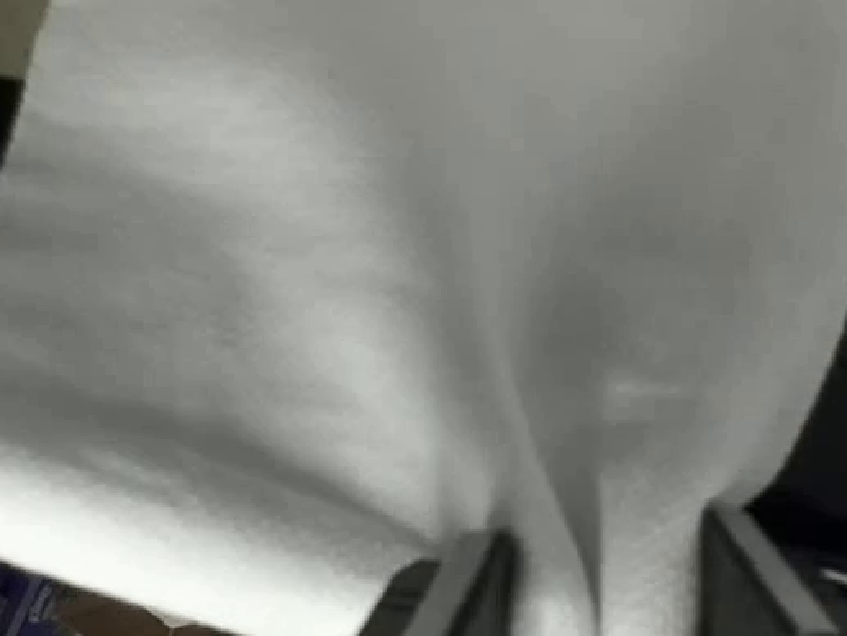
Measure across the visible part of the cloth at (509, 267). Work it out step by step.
True size ~ 12.9 cm
Edges: (5, 159), (840, 339)
Size in pixels = sqrt((840 - 5)**2 + (339 - 159)**2) = 854 px
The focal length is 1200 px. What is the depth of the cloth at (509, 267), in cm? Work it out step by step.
Depth = focal length * true size / size in pixels = 1200 * 12.9 / 854 = 18.1 cm
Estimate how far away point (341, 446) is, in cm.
16.6
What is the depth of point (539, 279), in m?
0.17
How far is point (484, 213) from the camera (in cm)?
17.6
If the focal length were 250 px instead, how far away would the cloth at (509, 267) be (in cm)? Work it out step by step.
Depth = focal length * true size / size in pixels = 250 * 12.9 / 854 = 3.8 cm
